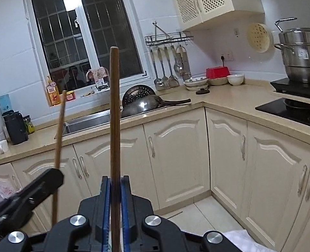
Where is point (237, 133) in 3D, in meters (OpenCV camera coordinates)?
(0.458, 0.038, 1.029)

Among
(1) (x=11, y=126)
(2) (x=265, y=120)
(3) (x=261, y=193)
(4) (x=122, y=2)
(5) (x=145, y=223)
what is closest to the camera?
(5) (x=145, y=223)

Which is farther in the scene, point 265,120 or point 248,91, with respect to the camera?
point 248,91

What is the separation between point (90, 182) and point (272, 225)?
1112 mm

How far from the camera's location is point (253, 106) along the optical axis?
982 mm

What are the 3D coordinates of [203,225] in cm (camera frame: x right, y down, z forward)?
(37.3, 68.7, 126.3)

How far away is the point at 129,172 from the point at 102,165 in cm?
18.1

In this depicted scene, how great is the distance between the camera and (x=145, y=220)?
0.080 m

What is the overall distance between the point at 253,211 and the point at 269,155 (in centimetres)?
39.2

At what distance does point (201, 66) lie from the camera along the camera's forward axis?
73.05 inches

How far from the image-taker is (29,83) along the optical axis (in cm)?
139.3

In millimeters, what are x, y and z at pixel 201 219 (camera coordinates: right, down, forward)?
(362, 668, 1317)

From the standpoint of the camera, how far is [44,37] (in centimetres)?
142.8

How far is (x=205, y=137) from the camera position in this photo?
1.352 meters

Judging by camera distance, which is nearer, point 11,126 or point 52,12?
point 11,126

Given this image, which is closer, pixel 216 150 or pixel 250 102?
pixel 250 102

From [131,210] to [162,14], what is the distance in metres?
1.870

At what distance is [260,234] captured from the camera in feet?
2.989

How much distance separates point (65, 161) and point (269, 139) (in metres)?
1.103

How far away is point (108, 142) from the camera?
3.760ft

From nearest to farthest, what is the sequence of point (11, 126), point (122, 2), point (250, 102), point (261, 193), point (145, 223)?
point (145, 223) → point (261, 193) → point (250, 102) → point (11, 126) → point (122, 2)

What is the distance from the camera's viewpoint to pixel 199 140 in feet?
4.404

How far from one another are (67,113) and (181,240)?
1.702 m
